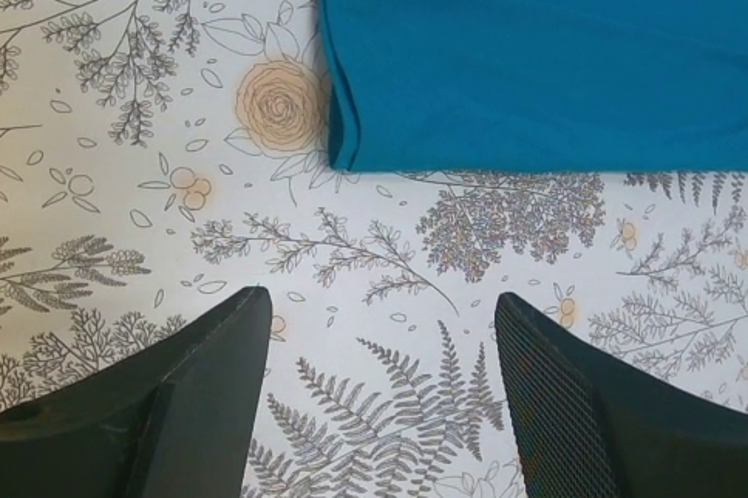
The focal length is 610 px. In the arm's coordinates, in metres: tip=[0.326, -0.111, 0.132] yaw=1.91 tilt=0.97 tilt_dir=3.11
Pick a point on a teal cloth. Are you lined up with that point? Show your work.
Teal cloth: at (535, 11)
Spot straight below the gripper: (250, 272)
Error right in the picture: about 0.143 m
Error up in the picture: about 0.130 m
Picture right, in the arm's axes = (cos(yaw), sin(yaw)) = (cos(1.91), sin(1.91)) = (-0.333, 0.943)
Picture up, in the arm's axes = (-sin(yaw), cos(yaw)) = (-0.943, -0.333)
Move = error right * picture right + error up * picture up = 0.143 * (-0.333, 0.943) + 0.130 * (-0.943, -0.333) = (-0.170, 0.092) m
Target = tip + move = (0.326, -0.111) + (-0.170, 0.092) = (0.156, -0.019) m
Distance to move = sqrt((-0.170)^2 + 0.092^2) = 0.193 m
Lined up (within 0.02 m)? 0.193 >= 0.02, so no
